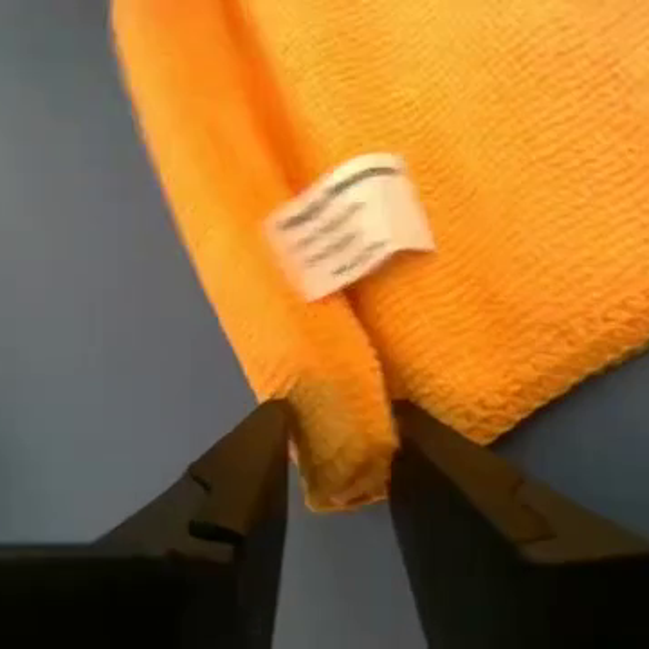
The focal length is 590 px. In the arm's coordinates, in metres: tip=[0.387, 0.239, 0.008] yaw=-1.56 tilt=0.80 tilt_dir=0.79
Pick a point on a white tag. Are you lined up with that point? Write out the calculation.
White tag: pixel (350, 228)
Where the gripper would land, going straight down: (334, 425)
Gap right in the picture ≈ 0.007 m
Gap up in the picture ≈ 0.036 m
Picture right, in the arm's axes = (cos(yaw), sin(yaw)) = (cos(-1.56), sin(-1.56)) = (0.011, -1.000)
Picture up, in the arm's axes = (-sin(yaw), cos(yaw)) = (1.000, 0.011)
Move = gap right × picture right + gap up × picture up = 0.007 × (0.011, -1.000) + 0.036 × (1.000, 0.011) = (0.036, -0.007) m
Target = tip + move = (0.387, 0.239) + (0.036, -0.007) = (0.423, 0.232) m
Length of the move = √(0.036² + (-0.007)²) = 0.037 m
Lined up (within 0.02 m)? 0.037 ≥ 0.02, so no
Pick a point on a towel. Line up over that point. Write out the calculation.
Towel: pixel (565, 199)
Where the gripper would land, going straight down: (334, 425)
Gap right in the picture ≈ 0.041 m
Gap up in the picture ≈ 0.038 m
Picture right, in the arm's axes = (cos(yaw), sin(yaw)) = (cos(-1.56), sin(-1.56)) = (0.011, -1.000)
Picture up, in the arm's axes = (-sin(yaw), cos(yaw)) = (1.000, 0.011)
Move = gap right × picture right + gap up × picture up = 0.041 × (0.011, -1.000) + 0.038 × (1.000, 0.011) = (0.038, -0.041) m
Target = tip + move = (0.387, 0.239) + (0.038, -0.041) = (0.425, 0.198) m
Length of the move = √(0.038² + (-0.041)²) = 0.056 m
Lined up already (within 0.02 m)? 0.056 ≥ 0.02, so no
